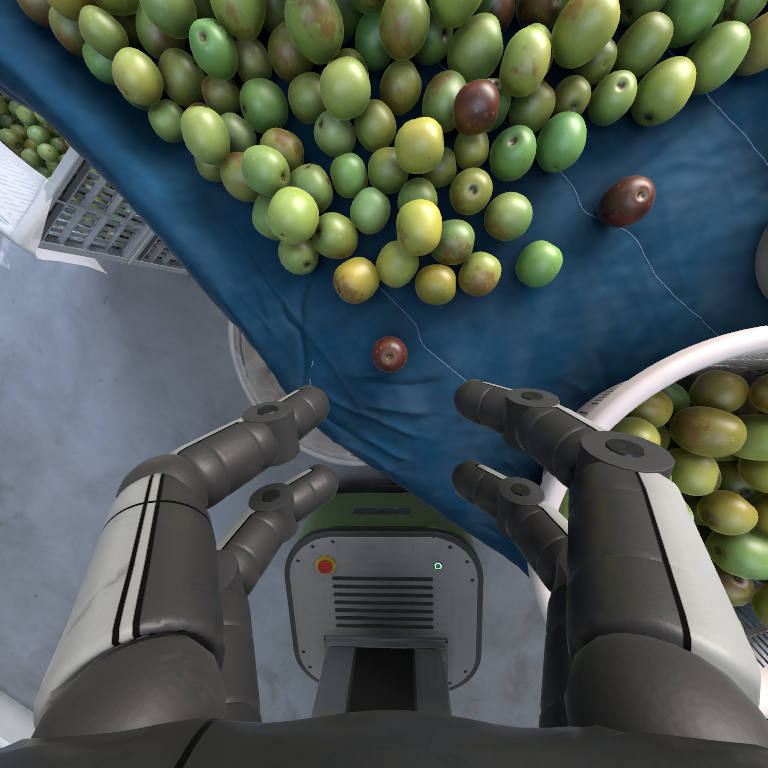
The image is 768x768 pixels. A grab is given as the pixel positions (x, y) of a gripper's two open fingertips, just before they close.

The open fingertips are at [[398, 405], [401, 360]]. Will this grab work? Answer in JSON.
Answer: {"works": false, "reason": "finger_hits_object"}

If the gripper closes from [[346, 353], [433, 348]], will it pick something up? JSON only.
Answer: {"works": true}

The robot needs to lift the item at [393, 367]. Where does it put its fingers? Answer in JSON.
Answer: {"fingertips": [[362, 341], [418, 361]]}

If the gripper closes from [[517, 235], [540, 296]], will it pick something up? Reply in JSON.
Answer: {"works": false, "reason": "blocked"}

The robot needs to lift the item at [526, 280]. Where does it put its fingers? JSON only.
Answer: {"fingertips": [[503, 313], [559, 218]]}

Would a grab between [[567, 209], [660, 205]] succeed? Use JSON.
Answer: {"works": true}

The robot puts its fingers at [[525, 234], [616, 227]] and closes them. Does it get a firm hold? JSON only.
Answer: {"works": false, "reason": "finger_hits_object"}

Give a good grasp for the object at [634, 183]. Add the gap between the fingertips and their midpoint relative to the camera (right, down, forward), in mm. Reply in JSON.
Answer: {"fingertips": [[601, 173], [625, 243]], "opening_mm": 53, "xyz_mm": [166, -127, 232]}

